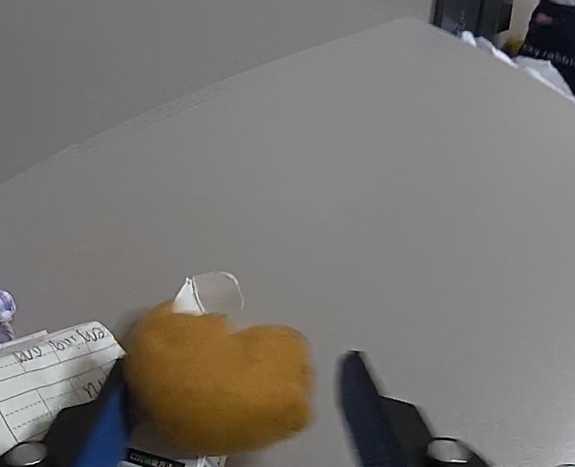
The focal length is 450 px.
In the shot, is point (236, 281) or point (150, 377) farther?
point (236, 281)

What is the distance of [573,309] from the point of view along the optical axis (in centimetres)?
17.3

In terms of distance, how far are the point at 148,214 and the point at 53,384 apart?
104mm

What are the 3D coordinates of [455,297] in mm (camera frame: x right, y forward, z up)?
(71, 178, -26)

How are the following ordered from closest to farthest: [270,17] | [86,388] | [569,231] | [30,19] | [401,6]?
[86,388], [30,19], [569,231], [270,17], [401,6]

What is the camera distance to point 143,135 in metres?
0.249

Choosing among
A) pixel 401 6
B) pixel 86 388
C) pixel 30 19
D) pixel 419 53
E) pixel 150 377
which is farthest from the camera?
pixel 401 6

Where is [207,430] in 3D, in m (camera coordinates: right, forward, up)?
(-0.017, 0.094, -0.044)

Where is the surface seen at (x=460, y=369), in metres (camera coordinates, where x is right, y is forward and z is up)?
(0.066, 0.157, -0.050)

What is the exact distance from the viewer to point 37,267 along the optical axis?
0.184 m

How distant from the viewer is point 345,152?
23.8 cm

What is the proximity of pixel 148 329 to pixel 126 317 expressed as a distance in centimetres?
7.4

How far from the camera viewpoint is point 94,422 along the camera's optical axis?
0.272ft

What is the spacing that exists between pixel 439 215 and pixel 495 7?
0.397 m

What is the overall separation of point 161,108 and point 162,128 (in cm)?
2.2

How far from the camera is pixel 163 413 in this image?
0.093m

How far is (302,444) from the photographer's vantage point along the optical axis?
0.138 metres

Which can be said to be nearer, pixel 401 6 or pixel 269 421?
pixel 269 421

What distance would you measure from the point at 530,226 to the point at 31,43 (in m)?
0.268

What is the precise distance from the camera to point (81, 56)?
212mm

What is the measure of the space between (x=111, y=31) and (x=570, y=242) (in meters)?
0.266

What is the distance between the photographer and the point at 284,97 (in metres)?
0.274

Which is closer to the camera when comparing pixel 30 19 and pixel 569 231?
pixel 30 19
